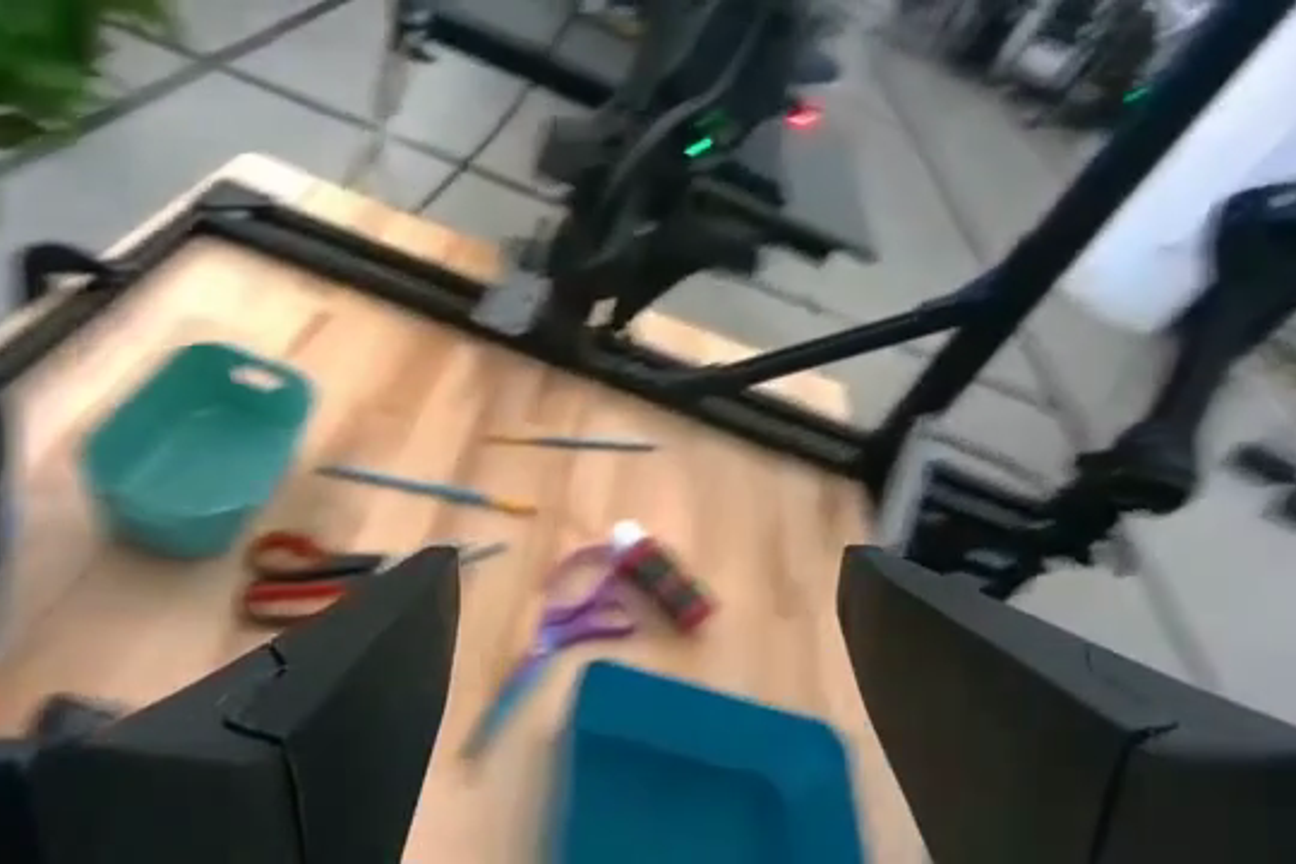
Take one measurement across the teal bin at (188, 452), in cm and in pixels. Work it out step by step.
Physical size ~ 16.3 cm
Edge pixels: (123, 538), (262, 361)
Size in pixels = sqrt((262 - 123)**2 + (538 - 361)**2) = 225 px
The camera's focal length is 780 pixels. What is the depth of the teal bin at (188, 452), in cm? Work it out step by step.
Depth = focal length * physical size / size in pixels = 780 * 16.3 / 225 = 56.5 cm
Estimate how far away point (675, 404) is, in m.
0.803
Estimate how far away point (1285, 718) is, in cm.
215.0
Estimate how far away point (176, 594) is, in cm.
48.8
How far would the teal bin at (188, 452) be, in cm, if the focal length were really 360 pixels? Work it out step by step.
Depth = focal length * physical size / size in pixels = 360 * 16.3 / 225 = 26.1 cm
